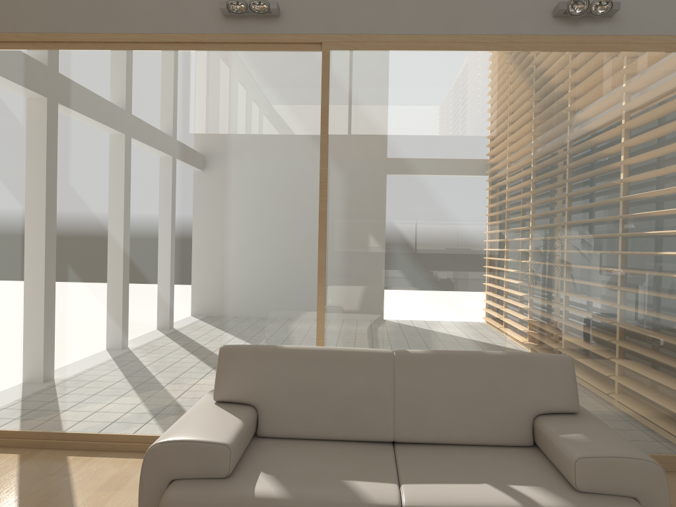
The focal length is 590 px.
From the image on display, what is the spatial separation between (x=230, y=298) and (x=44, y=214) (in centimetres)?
135

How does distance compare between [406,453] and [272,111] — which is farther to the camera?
[272,111]

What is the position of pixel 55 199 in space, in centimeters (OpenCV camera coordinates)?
(-185, -35, 382)

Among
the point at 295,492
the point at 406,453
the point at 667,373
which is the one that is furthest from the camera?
the point at 667,373

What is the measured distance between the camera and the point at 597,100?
11.9 feet

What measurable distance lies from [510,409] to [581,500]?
0.62 metres

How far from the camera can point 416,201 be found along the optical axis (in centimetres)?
369

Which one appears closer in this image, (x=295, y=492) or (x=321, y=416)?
(x=295, y=492)

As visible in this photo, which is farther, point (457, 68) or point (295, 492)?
point (457, 68)

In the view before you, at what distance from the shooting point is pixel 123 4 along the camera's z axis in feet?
12.3

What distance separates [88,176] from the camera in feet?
12.5

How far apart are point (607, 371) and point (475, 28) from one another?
2294 mm

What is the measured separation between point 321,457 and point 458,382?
753 mm

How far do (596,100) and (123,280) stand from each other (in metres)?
3.21

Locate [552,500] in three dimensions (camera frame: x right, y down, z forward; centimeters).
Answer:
(81, 93, 220)

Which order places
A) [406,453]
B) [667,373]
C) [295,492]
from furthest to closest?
[667,373]
[406,453]
[295,492]

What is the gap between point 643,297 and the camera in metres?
3.64

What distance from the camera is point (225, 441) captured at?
2.34 metres

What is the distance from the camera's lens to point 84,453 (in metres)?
3.75

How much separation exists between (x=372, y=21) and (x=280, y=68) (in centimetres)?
65

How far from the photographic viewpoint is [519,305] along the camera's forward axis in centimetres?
367

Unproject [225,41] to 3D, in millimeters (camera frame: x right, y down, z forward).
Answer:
(-720, -1354, 3745)

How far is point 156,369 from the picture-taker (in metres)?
3.81
